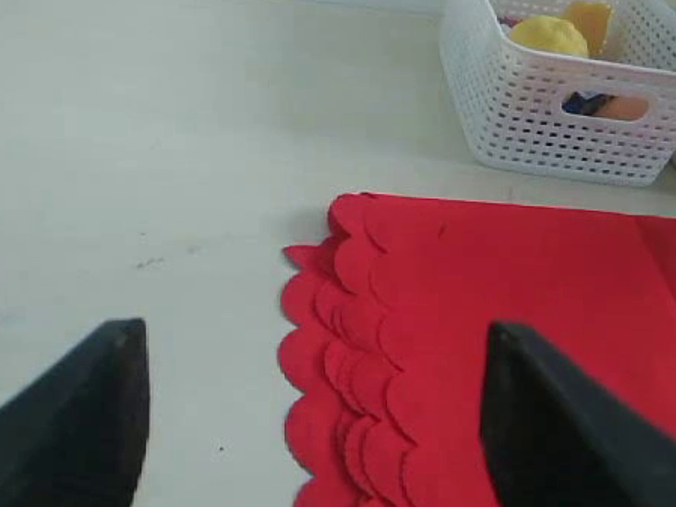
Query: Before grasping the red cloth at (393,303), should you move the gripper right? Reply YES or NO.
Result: YES
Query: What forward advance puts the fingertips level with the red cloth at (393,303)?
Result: ~8.7 in
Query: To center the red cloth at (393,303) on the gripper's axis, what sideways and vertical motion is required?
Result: right: 1.5 in and down: 4.6 in
